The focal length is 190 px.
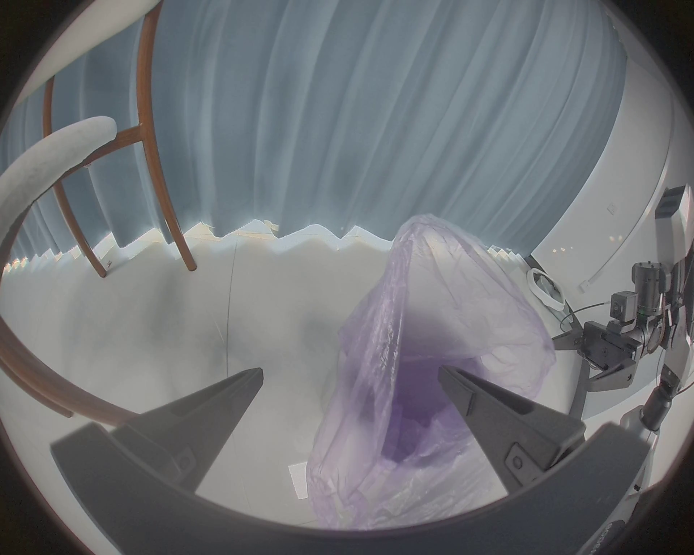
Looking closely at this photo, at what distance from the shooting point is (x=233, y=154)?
36.4cm

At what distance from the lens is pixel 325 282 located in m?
0.584

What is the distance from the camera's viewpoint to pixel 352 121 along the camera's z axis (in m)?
0.399

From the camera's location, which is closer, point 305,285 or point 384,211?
point 305,285

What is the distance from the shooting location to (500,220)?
32.06 inches

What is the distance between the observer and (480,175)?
24.08 inches

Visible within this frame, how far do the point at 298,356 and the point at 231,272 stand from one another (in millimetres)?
308

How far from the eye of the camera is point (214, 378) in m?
0.307

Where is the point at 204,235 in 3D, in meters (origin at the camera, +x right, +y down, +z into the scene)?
(-0.486, -0.148, 0.535)

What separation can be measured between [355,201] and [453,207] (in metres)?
0.488

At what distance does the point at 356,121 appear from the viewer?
0.397 metres

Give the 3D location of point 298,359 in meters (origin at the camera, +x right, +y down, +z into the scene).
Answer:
(-0.110, 0.185, 0.401)

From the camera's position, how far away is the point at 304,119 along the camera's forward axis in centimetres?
33.9

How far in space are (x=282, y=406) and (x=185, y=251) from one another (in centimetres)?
45.4

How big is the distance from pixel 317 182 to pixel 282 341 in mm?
464

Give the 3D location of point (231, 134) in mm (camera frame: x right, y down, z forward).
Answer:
(-267, -334, 323)

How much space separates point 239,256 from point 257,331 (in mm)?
266

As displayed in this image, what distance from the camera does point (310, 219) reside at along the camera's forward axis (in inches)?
25.25

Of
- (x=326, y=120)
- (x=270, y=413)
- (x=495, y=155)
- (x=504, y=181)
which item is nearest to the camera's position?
(x=270, y=413)

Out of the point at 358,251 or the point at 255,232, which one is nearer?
the point at 255,232

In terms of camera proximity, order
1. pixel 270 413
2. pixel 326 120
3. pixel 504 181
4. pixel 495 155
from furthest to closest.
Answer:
pixel 504 181 → pixel 495 155 → pixel 326 120 → pixel 270 413

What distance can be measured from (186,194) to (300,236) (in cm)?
41.0

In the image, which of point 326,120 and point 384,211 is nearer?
point 326,120
